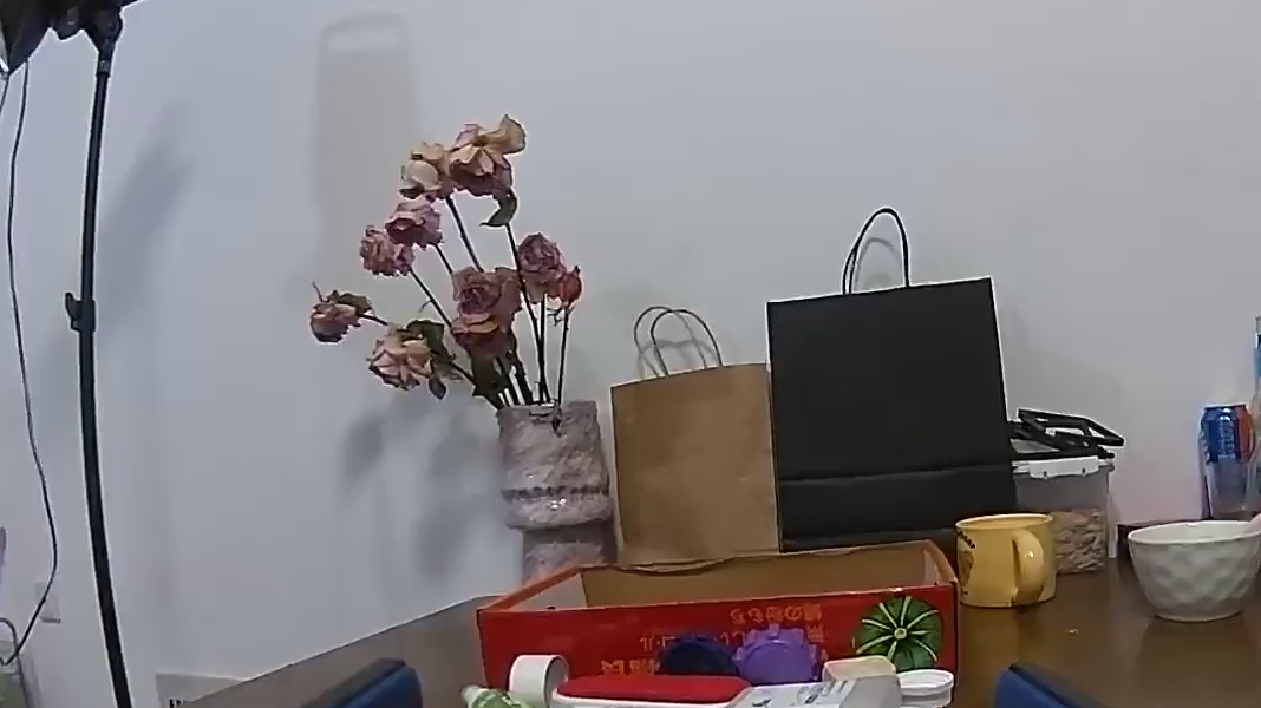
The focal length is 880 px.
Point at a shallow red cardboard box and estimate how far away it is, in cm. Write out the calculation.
Pixel: (600, 618)
Edge pixels: (479, 625), (955, 604)
Size in the image = sqrt((955 - 479)^2 + (625 - 604)^2) = 476 px
Actual size: about 32.1 cm
Depth = focal length * actual size / size in the image = 880 * 32.1 / 476 = 59.3 cm
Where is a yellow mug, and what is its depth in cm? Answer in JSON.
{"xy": [1006, 555], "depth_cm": 76.3}
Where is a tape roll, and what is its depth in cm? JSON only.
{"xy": [534, 677], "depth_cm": 54.4}
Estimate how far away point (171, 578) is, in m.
1.341
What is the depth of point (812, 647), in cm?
54.7
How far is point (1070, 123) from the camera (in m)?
0.954
